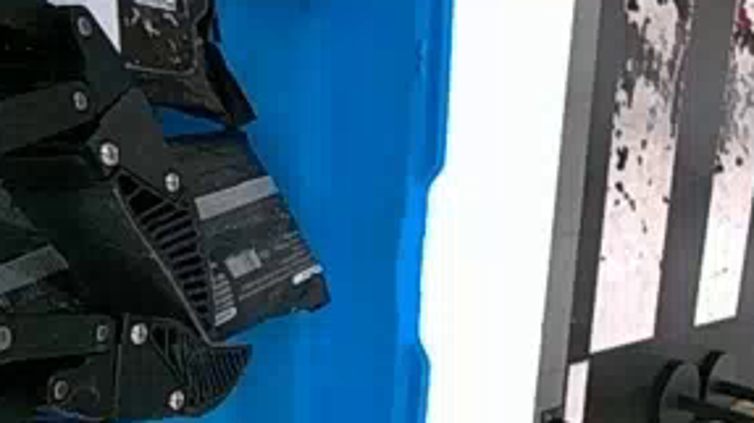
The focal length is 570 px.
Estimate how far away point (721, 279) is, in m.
2.401
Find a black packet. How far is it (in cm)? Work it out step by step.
Position in the image: (264, 269)
Edge pixels: (228, 132), (273, 316)
Size in pixels = √((273 - 228)² + (316 - 132)²) = 189 px
True size ≈ 7.6 cm
Distance from the camera = focal length × true size / size in pixels = 570 × 7.6 / 189 = 22.9 cm
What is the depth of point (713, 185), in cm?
221.0
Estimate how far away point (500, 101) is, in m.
0.372
